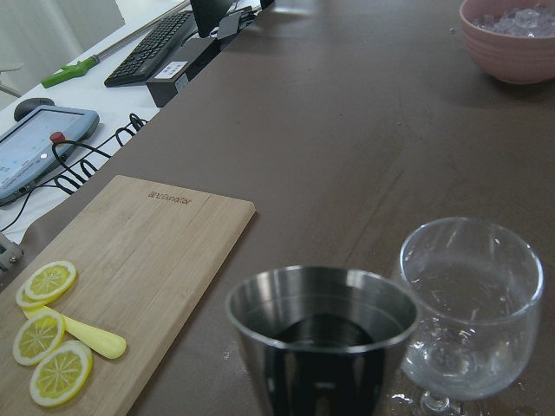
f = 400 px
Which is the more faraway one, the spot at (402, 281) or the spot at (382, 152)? the spot at (382, 152)
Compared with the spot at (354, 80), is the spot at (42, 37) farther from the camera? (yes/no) yes
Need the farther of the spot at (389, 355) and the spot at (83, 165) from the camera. the spot at (83, 165)
